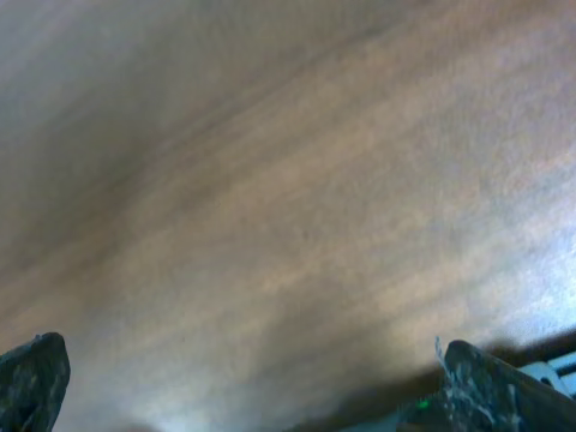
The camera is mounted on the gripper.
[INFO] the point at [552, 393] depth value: 2.8 inches.
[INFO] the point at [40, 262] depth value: 19.9 inches.
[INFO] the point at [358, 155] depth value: 15.2 inches.
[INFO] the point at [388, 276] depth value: 14.6 inches.
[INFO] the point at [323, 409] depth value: 15.0 inches.
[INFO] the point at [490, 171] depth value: 13.9 inches.
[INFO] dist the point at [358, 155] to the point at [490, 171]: 4.5 inches.
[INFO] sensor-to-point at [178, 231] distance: 17.4 inches.
